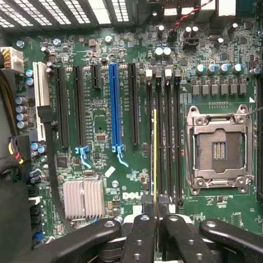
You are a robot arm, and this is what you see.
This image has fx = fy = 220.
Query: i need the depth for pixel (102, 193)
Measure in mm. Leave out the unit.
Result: 253
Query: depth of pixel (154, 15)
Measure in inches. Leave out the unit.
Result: 9.0
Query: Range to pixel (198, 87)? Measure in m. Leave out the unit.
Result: 0.236
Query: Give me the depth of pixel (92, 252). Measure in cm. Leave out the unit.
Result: 9.2
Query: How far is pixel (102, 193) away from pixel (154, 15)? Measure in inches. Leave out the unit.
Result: 8.1
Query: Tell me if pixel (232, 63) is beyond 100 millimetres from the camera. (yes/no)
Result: Yes
